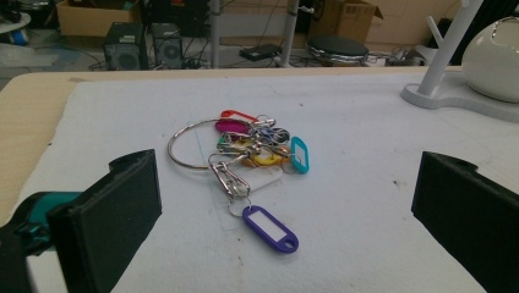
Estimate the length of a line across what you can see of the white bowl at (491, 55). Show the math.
Physical span ≈ 10.5 cm
Edge pixels: (490, 26), (490, 95)
Span in pixels = 95 − 26 = 69 px
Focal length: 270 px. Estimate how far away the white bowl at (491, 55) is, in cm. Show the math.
Distance from the camera = focal length × physical span / span in pixels = 270 × 10.5 / 69 = 41.1 cm
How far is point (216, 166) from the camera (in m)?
0.227
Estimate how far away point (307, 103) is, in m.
0.364
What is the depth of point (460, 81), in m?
0.464
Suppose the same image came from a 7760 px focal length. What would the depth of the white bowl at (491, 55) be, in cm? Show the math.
Distance from the camera = focal length × physical span / span in pixels = 7760 × 10.5 / 69 = 1180.9 cm
